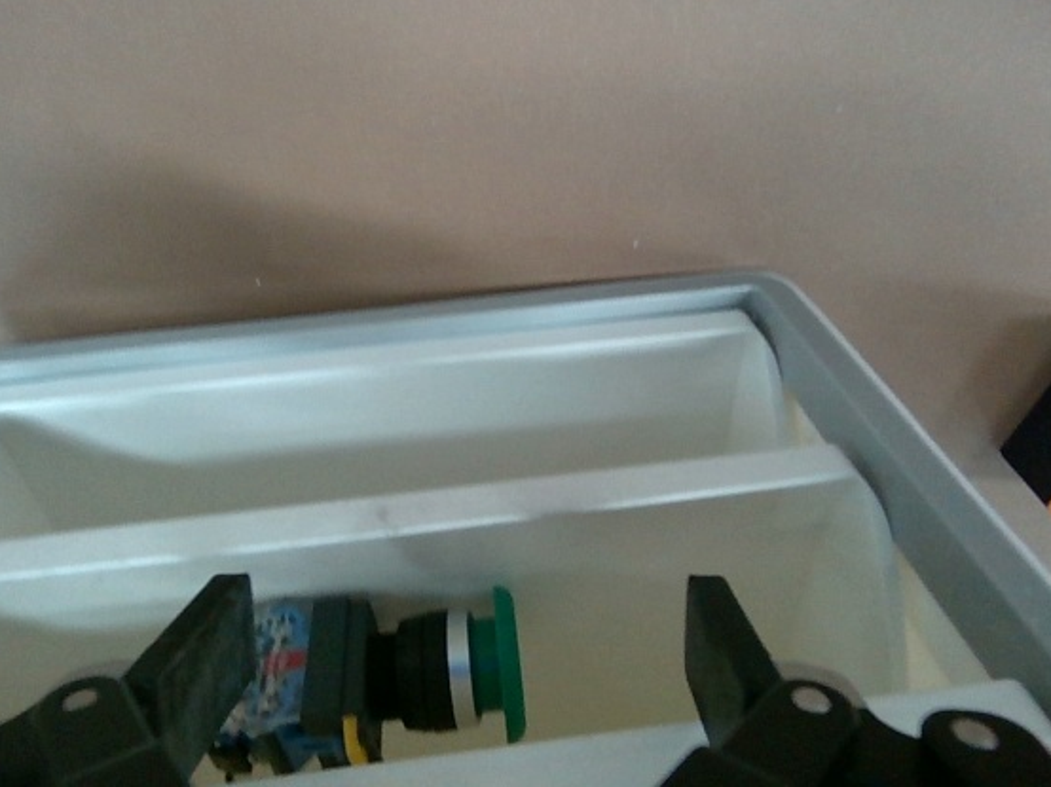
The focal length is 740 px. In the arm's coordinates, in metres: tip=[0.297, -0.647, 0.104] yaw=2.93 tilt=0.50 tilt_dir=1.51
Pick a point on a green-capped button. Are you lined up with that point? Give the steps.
Green-capped button: pixel (454, 674)
Spot straight below the gripper: (466, 546)
Gap right in the image ~ -0.005 m
Gap up in the image ~ -0.025 m
Image right, in the arm's axes = (cos(yaw), sin(yaw)) = (cos(2.93), sin(2.93)) = (-0.978, 0.210)
Image up, in the arm's axes = (-sin(yaw), cos(yaw)) = (-0.210, -0.978)
Move = gap right * image right + gap up * image up = -0.005 * (-0.978, 0.210) + (-0.025) * (-0.210, -0.978) = (0.010, 0.023) m
Goal = tip + move = (0.297, -0.647) + (0.010, 0.023) = (0.307, -0.624) m
Length of the move = sqrt(0.010**2 + 0.023**2) = 0.025 m
Lined up (within 0.02 m)? 0.025 >= 0.02, so no
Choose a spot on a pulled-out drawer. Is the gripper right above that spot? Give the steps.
Pulled-out drawer: pixel (378, 332)
Spot straight below the gripper: (466, 546)
Gap right in the image ~ -0.025 m
Gap up in the image ~ 0.016 m
Image right, in the arm's axes = (cos(yaw), sin(yaw)) = (cos(2.93), sin(2.93)) = (-0.978, 0.210)
Image up, in the arm's axes = (-sin(yaw), cos(yaw)) = (-0.210, -0.978)
Move = gap right * image right + gap up * image up = -0.025 * (-0.978, 0.210) + 0.016 * (-0.210, -0.978) = (0.021, -0.021) m
Goal = tip + move = (0.297, -0.647) + (0.021, -0.021) = (0.318, -0.668) m
Length of the move = sqrt(0.021**2 + (-0.021)**2) = 0.030 m
Lined up (within 0.02 m)? 0.030 >= 0.02, so no
